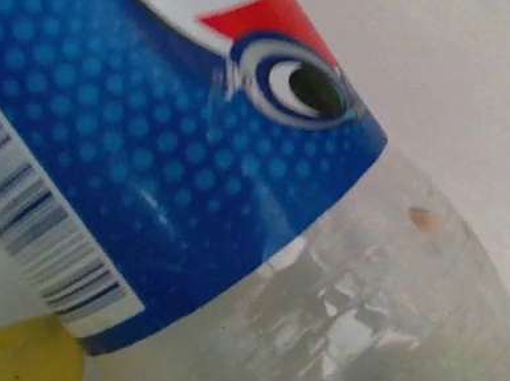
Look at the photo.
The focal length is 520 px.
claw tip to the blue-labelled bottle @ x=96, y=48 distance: 2.4 in
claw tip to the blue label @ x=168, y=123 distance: 2.0 in
